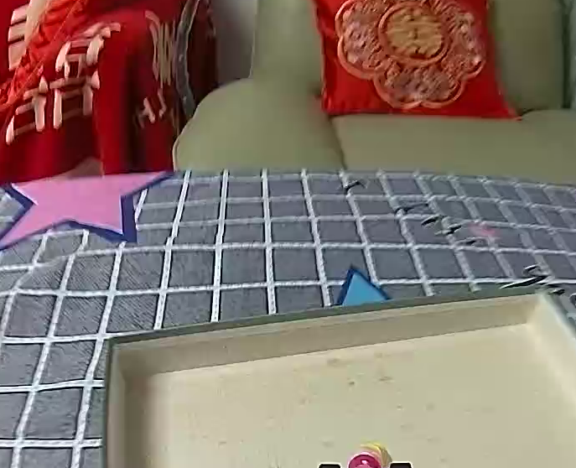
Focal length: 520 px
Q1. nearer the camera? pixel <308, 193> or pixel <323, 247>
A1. Pixel <323, 247>

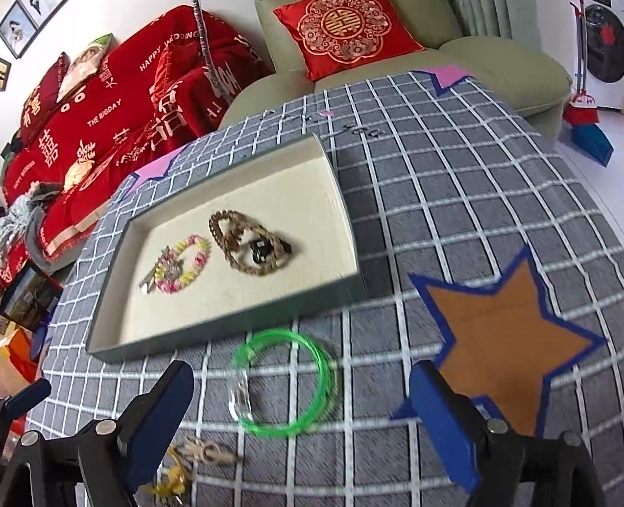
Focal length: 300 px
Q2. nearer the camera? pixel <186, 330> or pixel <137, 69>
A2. Pixel <186, 330>

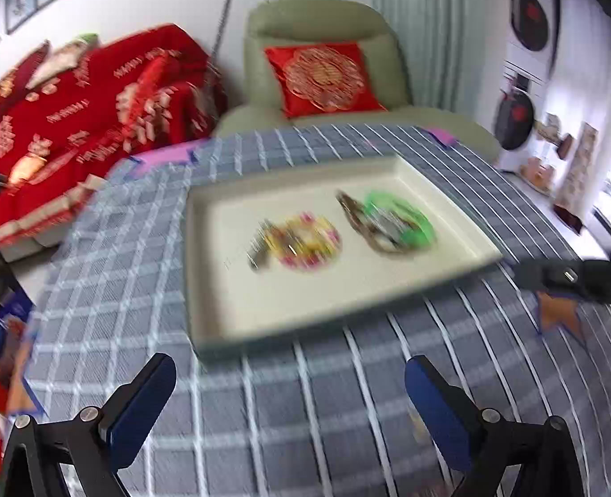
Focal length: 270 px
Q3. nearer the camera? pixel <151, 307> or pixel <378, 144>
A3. Pixel <151, 307>

